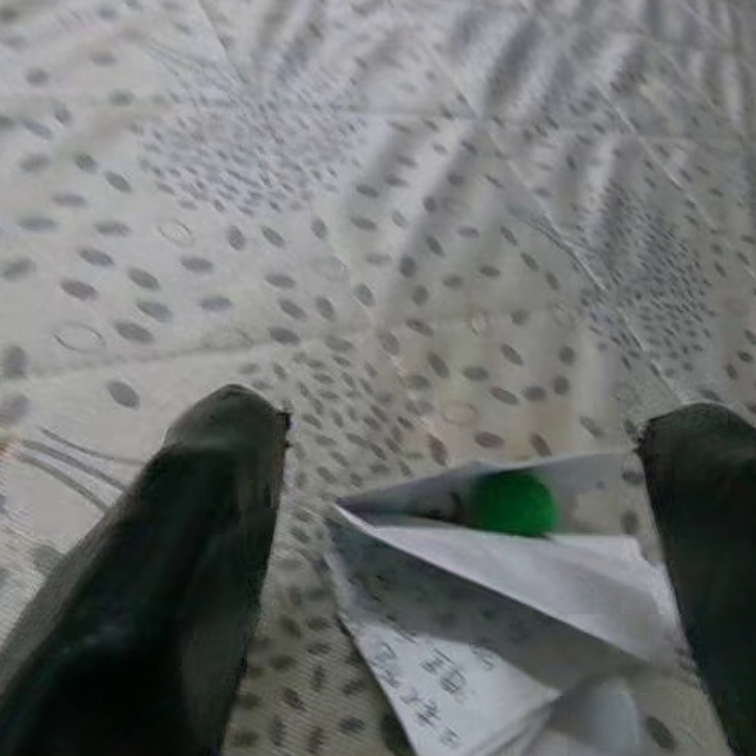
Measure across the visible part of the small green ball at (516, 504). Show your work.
Real size ≈ 2.1 cm
Edges: (466, 504), (553, 504)
Size in pixels = 553 - 466 = 87 px
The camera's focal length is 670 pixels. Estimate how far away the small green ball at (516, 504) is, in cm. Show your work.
Distance from the camera = focal length · real size / size in pixels = 670 · 2.1 / 87 = 16.2 cm
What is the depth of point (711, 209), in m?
0.32
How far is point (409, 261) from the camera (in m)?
0.21
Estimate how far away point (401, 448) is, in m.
0.17
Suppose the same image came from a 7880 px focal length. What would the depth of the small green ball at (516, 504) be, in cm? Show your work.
Distance from the camera = focal length · real size / size in pixels = 7880 · 2.1 / 87 = 190.2 cm
